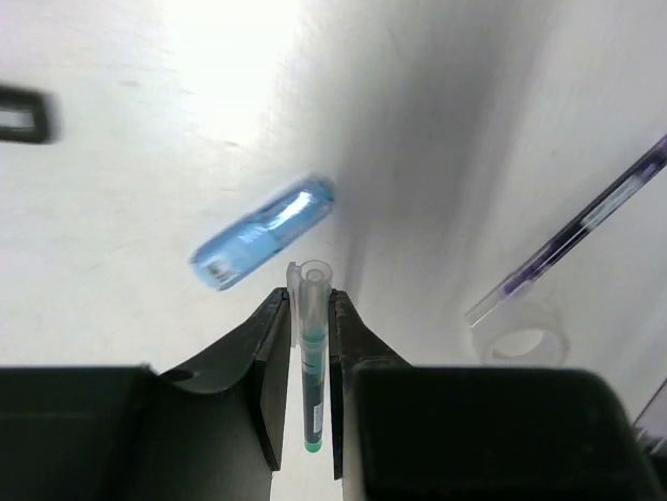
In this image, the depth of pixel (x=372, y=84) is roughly 195 mm.
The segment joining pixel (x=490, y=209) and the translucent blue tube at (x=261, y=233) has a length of 121 mm.
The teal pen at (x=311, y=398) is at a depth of 180 mm.
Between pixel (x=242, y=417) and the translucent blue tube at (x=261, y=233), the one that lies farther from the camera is the translucent blue tube at (x=261, y=233).
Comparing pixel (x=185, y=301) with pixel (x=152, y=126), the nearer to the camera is pixel (x=152, y=126).
